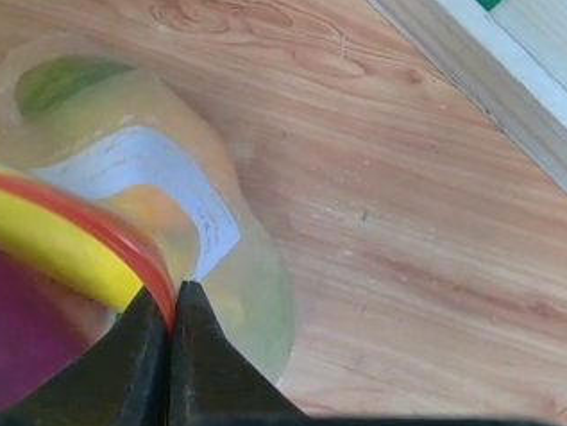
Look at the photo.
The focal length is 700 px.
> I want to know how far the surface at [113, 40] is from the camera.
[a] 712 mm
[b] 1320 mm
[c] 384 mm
c
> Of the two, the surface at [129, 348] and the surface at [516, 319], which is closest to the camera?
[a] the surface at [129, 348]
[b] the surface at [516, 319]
a
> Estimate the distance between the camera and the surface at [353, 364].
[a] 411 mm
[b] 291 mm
a
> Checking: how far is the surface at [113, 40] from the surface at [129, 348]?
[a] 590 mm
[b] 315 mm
b
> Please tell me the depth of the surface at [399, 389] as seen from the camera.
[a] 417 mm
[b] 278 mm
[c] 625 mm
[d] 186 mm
a
